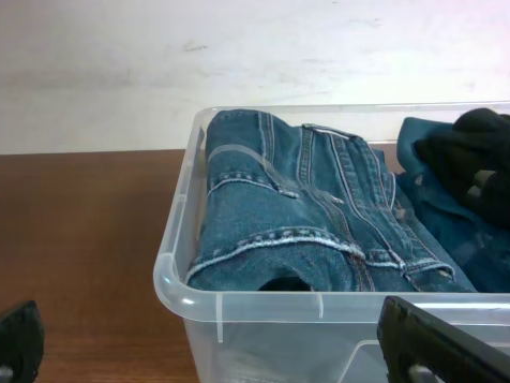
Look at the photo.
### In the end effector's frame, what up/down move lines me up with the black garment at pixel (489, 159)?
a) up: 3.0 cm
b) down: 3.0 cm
b

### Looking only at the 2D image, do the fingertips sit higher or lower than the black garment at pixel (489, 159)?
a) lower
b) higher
a

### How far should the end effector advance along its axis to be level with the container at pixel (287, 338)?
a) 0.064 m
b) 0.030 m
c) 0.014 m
a

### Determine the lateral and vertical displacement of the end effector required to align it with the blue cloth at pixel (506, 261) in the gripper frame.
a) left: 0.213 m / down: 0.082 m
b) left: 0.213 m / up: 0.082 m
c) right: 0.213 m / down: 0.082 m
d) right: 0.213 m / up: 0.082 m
c

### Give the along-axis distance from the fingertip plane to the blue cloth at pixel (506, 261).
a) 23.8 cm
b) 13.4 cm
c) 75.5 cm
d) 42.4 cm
b

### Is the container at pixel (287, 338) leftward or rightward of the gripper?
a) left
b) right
b

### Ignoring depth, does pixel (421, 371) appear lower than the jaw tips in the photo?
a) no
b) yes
b

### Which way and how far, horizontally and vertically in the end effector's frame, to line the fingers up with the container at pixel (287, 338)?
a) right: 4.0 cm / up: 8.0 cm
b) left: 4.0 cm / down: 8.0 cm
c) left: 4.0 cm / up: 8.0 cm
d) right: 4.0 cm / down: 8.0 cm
d

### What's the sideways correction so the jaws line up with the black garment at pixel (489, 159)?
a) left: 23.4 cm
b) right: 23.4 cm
b

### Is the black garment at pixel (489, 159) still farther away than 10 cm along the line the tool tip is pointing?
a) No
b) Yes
b

